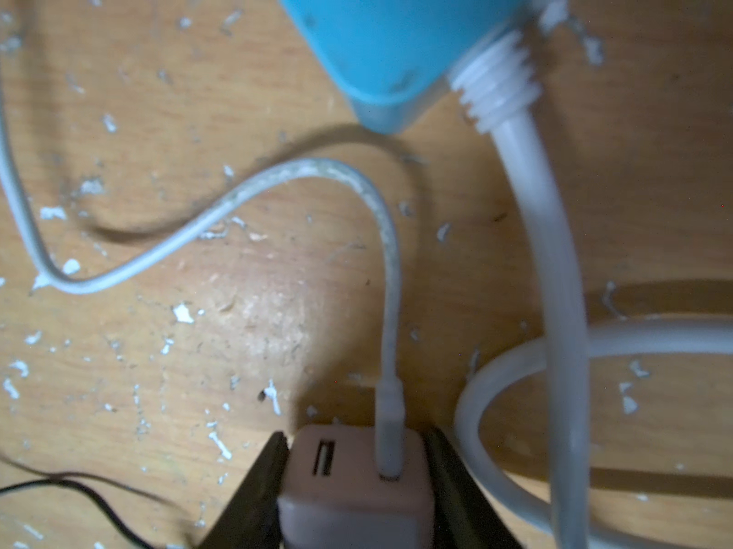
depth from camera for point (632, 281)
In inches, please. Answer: 3.1in.
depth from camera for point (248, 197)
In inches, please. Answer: 3.0in.
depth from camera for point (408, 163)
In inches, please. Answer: 2.9in.
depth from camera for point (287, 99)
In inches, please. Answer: 2.8in.
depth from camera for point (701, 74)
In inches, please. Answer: 2.6in.
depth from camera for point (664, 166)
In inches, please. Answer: 2.8in.
